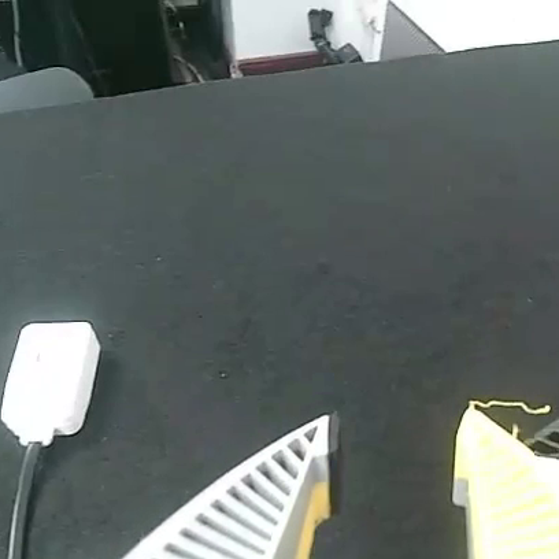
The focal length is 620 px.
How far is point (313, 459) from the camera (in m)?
0.11
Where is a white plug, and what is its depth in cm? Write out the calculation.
Pixel: (50, 380)
Opposite edges: (37, 441), (62, 322)
Size in pixels = √((62 - 37)² + (441 - 322)²) = 122 px
Actual size ≈ 5.4 cm
Depth = focal length × actual size / size in pixels = 620 × 5.4 / 122 = 27.4 cm
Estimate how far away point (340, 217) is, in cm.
38.0
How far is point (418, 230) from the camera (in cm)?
37.8
